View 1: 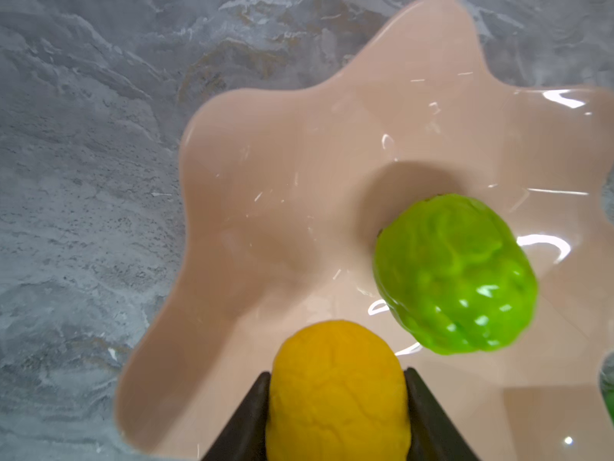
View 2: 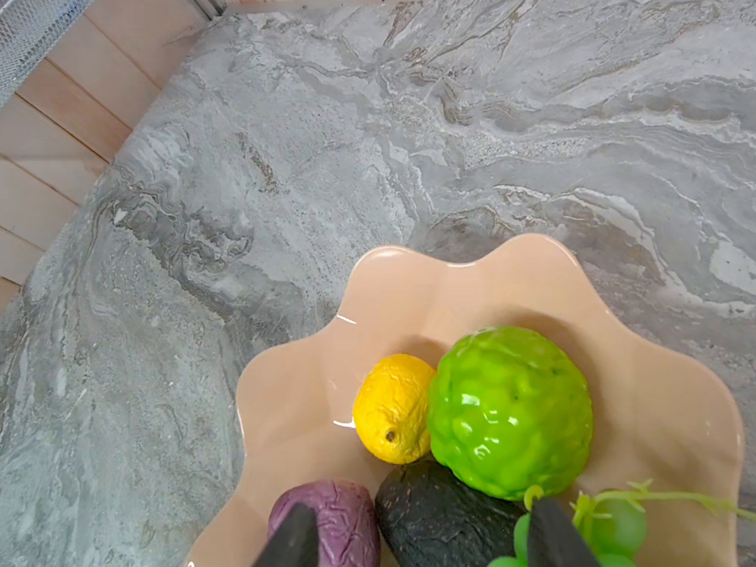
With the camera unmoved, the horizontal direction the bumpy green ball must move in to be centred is left.
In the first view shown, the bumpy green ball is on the right.
